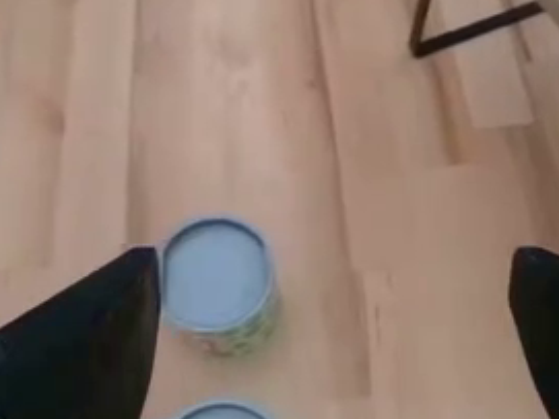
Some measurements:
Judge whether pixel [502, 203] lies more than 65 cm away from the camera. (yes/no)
No.

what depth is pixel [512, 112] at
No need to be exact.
Roughly 45 cm.

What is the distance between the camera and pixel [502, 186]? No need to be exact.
Roughly 43 cm.

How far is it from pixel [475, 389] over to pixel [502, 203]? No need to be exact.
Roughly 12 cm.

